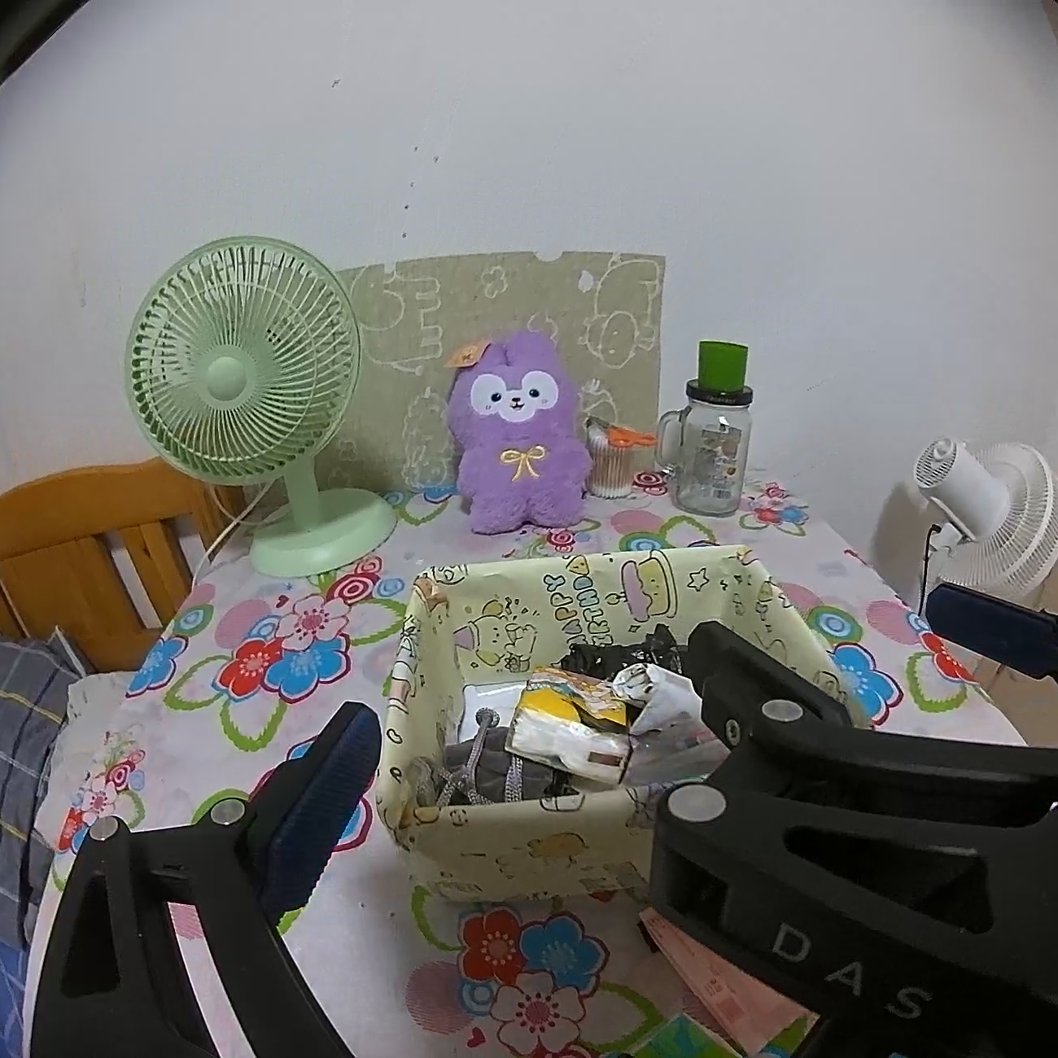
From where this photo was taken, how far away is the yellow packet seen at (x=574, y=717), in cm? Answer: The yellow packet seen at (x=574, y=717) sits about 19.3 cm away.
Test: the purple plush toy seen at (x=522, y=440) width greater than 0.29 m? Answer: no
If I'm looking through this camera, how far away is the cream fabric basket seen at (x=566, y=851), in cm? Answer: Roughly 16.2 cm from the viewpoint.
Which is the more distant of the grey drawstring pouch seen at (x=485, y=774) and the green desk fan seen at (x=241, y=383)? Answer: Probably the green desk fan.
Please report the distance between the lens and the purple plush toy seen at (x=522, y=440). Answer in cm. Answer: Roughly 47.9 cm from the viewpoint.
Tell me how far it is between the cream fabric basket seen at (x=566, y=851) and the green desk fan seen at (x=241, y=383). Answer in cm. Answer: About 37.4 cm, straight-line.
